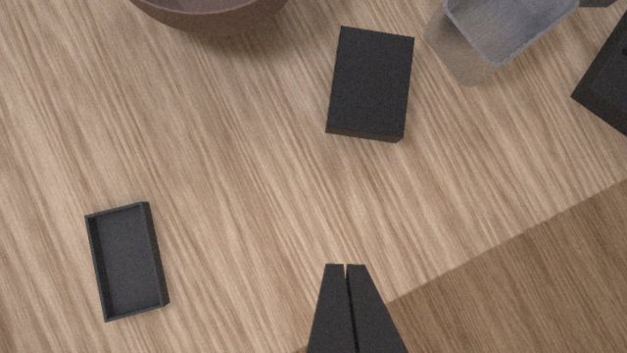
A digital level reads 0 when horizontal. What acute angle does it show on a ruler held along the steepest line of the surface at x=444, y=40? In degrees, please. 90
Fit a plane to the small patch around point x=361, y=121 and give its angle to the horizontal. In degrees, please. 0
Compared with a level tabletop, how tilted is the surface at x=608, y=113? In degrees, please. 90
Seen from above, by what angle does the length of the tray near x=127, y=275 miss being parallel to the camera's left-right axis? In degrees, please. 76
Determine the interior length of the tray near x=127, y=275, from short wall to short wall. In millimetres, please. 81
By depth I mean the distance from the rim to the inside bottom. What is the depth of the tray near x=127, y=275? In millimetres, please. 12
